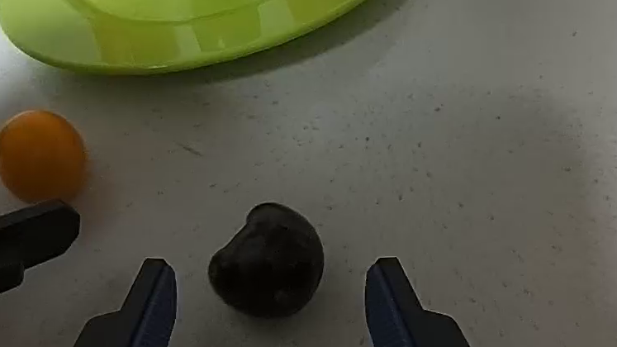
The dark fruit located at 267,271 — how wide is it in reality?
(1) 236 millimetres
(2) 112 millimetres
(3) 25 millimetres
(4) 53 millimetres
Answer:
3
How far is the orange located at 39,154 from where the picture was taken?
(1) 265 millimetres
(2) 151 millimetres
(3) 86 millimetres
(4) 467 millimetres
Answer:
2
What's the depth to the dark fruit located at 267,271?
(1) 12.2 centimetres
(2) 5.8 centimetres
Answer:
1
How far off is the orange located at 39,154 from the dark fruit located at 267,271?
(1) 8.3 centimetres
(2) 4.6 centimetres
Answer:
1
